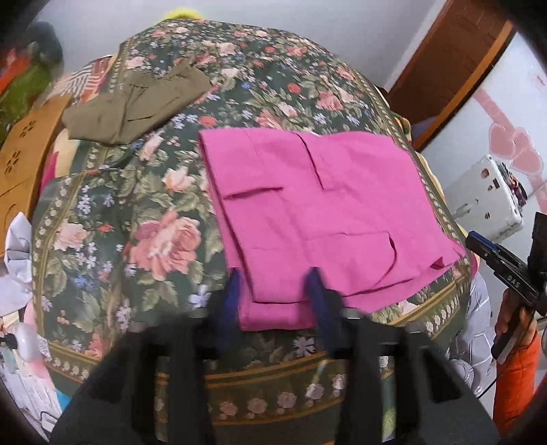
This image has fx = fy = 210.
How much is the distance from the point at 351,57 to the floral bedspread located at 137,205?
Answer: 212.7 cm
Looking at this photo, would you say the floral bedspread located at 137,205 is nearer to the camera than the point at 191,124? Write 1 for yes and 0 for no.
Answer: 1
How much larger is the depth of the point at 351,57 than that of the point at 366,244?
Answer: 125.6 cm
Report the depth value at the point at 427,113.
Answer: 146.1 cm
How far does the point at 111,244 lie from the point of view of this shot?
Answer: 19.9 cm
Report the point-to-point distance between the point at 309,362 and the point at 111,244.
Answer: 24.7 cm
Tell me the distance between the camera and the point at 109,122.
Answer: 27.3 cm
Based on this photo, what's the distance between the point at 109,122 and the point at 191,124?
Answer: 22.8 cm
